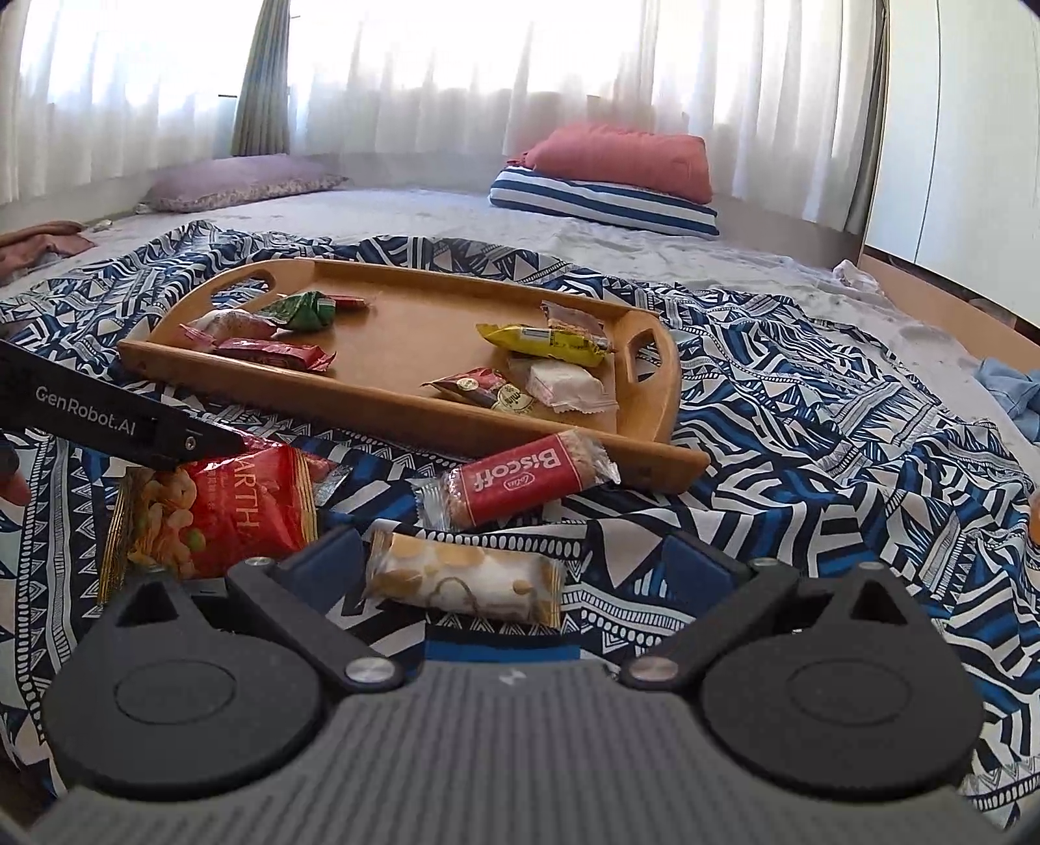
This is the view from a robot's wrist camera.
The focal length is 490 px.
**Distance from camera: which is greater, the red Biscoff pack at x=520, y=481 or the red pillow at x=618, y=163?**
Probably the red pillow.

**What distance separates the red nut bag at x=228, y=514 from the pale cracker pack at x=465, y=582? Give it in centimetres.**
Just about 8cm.

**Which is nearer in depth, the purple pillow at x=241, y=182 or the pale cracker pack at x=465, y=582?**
The pale cracker pack sits closer.

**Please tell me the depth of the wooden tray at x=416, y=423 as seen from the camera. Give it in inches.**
Somewhere near 9in.

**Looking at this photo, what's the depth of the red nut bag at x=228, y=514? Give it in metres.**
It's about 0.14m away.

